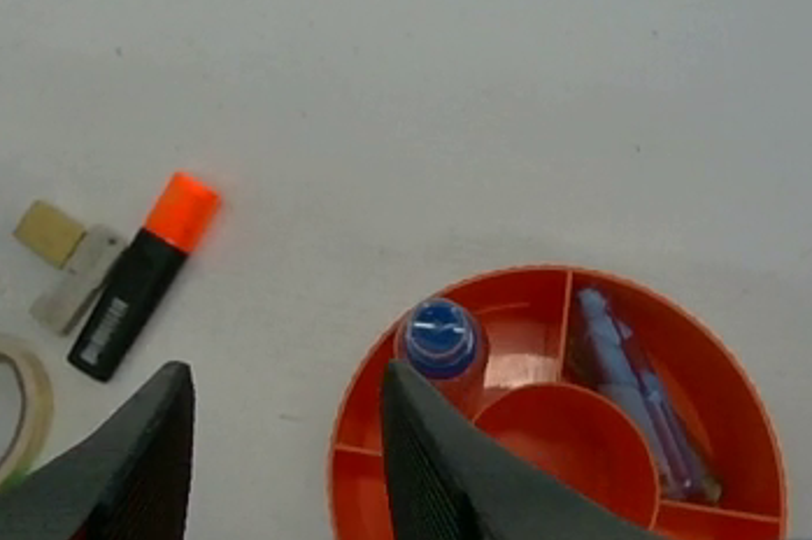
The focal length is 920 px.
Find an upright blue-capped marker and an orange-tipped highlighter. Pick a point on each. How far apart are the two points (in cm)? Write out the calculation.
Upright blue-capped marker: pixel (440, 340), depth ≈ 27.4 cm
Orange-tipped highlighter: pixel (133, 275), depth ≈ 43.2 cm
Offset across the image ≈ 12.0 cm
Depth offset = 43.2 - 27.4 = 15.8 cm
Straight-line distance = sqrt(offset across the image^2 + depth offset^2) = sqrt(12.0^2 + 15.8^2) = 19.8 cm
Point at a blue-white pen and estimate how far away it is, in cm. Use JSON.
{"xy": [627, 403], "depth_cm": 30.9}
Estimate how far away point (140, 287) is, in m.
0.430
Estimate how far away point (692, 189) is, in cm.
41.2
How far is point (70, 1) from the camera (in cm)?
49.2
